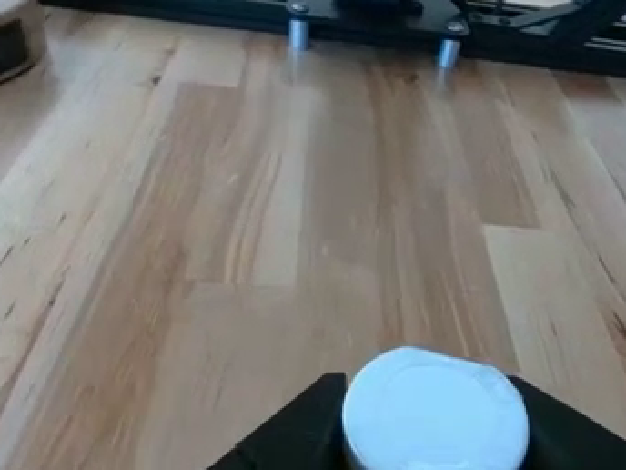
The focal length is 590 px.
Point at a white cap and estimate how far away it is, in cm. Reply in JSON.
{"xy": [432, 408], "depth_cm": 8.7}
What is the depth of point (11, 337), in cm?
20.5
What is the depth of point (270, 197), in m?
0.282
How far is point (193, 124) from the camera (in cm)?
31.8
